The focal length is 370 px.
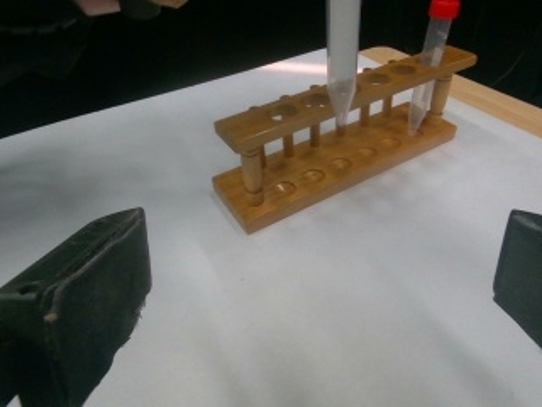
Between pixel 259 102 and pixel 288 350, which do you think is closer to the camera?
pixel 288 350

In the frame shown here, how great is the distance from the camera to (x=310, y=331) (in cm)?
22.9

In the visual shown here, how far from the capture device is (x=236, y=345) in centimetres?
22.6

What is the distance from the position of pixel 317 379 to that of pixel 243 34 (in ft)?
3.453

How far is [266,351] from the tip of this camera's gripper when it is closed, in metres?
0.138

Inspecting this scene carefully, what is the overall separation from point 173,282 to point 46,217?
0.149 m

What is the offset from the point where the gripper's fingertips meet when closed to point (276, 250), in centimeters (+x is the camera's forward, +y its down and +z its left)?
(16.8, 2.9, 0.8)

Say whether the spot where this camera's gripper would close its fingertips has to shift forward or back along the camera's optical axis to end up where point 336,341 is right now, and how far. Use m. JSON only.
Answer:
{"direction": "forward", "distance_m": 0.110}

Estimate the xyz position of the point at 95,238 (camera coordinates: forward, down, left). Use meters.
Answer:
(0.077, 0.007, 0.036)

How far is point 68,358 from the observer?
0.064 m

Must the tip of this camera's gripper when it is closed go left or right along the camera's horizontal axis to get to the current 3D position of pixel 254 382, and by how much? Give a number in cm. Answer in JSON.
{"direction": "left", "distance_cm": 2.2}

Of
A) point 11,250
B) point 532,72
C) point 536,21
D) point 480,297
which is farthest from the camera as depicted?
point 532,72

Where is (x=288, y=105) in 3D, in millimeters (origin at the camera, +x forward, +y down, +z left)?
(270, -71, -13)

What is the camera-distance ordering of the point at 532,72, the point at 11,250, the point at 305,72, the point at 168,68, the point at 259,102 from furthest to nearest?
the point at 532,72 > the point at 168,68 > the point at 305,72 > the point at 259,102 > the point at 11,250

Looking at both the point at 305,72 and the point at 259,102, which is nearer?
the point at 259,102

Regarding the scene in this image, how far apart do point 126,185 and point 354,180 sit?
0.214 metres

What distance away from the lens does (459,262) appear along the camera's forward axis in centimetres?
25.9

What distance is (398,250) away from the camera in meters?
0.271

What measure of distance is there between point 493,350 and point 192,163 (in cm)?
29.4

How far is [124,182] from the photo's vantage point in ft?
1.178

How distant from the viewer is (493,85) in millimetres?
1388

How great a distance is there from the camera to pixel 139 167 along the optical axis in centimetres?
37.5

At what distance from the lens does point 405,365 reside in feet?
0.683

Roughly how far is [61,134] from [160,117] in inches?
4.47

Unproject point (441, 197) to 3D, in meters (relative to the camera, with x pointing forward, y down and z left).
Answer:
(0.309, -0.005, -0.146)

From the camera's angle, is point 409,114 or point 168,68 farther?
point 168,68

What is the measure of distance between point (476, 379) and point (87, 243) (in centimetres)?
21.5
